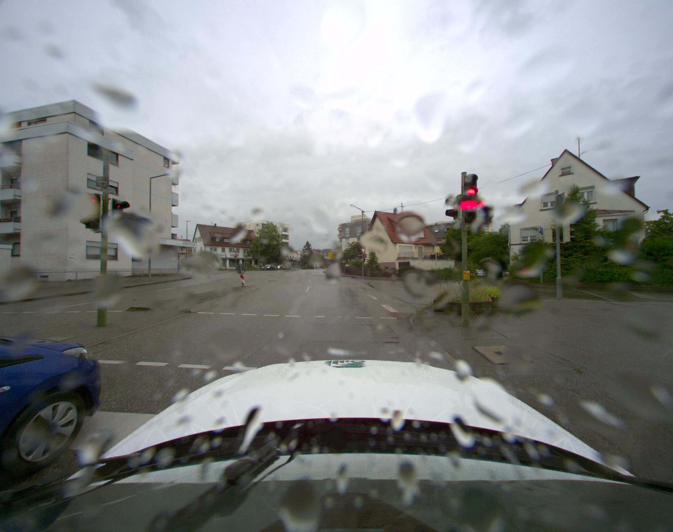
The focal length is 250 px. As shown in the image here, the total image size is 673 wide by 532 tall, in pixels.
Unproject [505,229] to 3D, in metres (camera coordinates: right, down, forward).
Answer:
(19.07, -3.99, 29.14)

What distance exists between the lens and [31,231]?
69.0ft

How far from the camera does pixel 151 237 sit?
27575 millimetres

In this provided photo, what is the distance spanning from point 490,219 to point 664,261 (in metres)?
19.9

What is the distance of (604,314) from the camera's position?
6.31 m

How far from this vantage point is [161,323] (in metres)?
6.45

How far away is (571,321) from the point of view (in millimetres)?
5733

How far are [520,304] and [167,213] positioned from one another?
3643 centimetres

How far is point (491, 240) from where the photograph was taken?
2872 centimetres

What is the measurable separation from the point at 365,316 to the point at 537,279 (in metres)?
19.5

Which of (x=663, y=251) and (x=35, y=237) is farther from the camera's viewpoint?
(x=35, y=237)

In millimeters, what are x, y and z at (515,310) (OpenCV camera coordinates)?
(4964, 1303, 7191)

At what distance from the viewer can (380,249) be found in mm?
35926

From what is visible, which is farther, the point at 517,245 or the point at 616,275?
the point at 517,245

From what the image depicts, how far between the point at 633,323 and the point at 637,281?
17472mm

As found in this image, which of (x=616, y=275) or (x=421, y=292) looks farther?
(x=616, y=275)

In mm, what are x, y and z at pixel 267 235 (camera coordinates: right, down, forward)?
(-21278, -8202, 72268)

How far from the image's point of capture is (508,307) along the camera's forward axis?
760 centimetres

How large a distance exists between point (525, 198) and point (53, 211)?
4048 cm

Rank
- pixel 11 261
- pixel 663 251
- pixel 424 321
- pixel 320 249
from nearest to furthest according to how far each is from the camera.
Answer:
pixel 424 321
pixel 11 261
pixel 663 251
pixel 320 249

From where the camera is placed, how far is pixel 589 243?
1802 cm

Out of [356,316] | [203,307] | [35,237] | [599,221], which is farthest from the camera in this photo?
[35,237]

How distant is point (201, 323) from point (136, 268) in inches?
1107
